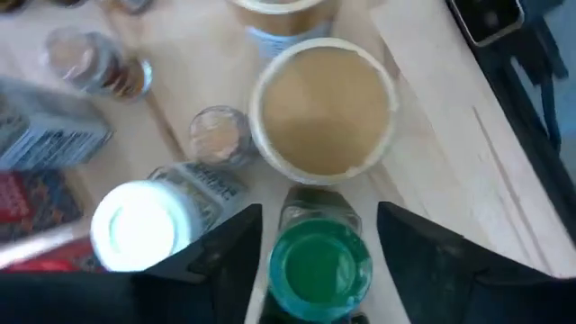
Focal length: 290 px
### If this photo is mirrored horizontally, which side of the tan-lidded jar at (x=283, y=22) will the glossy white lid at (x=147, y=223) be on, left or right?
right

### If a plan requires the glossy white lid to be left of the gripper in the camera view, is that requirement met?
yes

